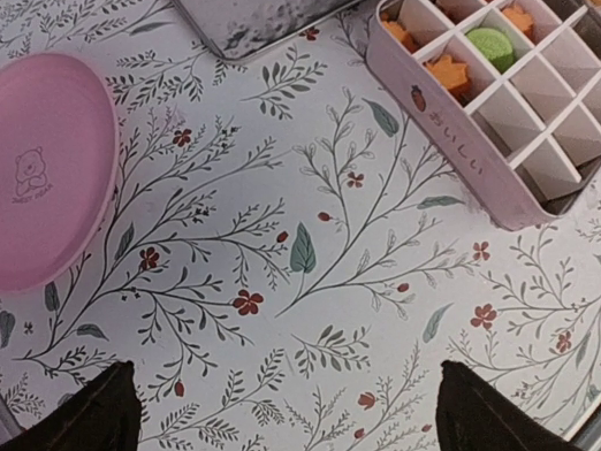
Prompt: How far do you have to raise or lower the gripper, in its own frame, to point straight at the green cookie? Measure in inches. Count up as positive.
Response: 3.0

Prompt: What distance separates the green cookie from the camera? Measure in inches.
Response: 9.5

Prompt: Should the end effector go left or right so it's aligned with the plate seen at (28, 172)?
Response: left

Prompt: In the direction the gripper is pointing, how far off is the plate seen at (28, 172)? Measure in inches.
Response: 7.5

Prompt: The green cookie sits on which side of the fingers, left or right?
Response: right

